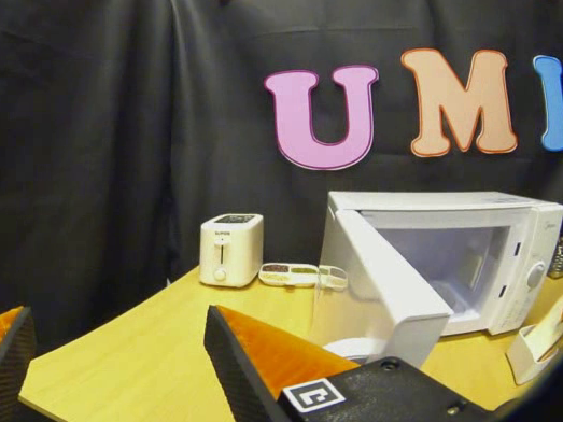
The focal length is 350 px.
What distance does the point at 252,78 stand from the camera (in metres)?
0.948

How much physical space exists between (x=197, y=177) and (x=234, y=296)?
45.5 cm

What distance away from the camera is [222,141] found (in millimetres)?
995

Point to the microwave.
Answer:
[491,257]

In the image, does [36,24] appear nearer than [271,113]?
Yes

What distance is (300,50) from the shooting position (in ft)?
2.975

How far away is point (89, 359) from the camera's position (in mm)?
396

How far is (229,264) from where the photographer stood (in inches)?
31.01

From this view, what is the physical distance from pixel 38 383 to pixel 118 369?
112 millimetres

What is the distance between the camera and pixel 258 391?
0.090 meters

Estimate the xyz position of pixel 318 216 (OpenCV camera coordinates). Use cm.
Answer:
(10.5, 2.1, 97.5)

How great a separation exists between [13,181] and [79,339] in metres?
0.340

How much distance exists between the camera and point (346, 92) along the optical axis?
89.5cm

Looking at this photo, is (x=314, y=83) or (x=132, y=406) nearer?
(x=132, y=406)

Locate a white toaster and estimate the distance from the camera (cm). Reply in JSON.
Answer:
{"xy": [229, 250], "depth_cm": 78.3}

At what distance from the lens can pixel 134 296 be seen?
2.849 ft

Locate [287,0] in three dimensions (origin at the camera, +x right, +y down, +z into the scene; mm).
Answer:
(92, -701, 892)

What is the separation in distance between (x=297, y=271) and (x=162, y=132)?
1.929 ft

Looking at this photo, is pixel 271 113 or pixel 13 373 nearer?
pixel 13 373
